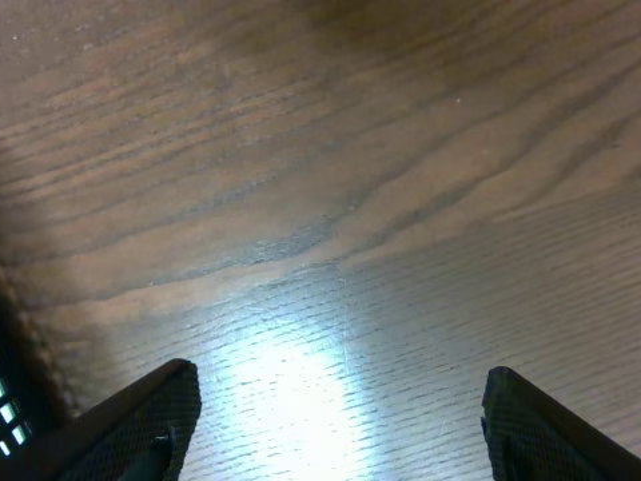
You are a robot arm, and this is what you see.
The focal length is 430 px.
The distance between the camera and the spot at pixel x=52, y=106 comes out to 207 millimeters.
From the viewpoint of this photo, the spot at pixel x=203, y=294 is 223 millimeters away.
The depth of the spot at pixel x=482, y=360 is 223 millimeters.
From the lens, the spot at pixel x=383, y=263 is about 215 millimeters away.
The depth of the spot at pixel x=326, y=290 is 219 millimeters.
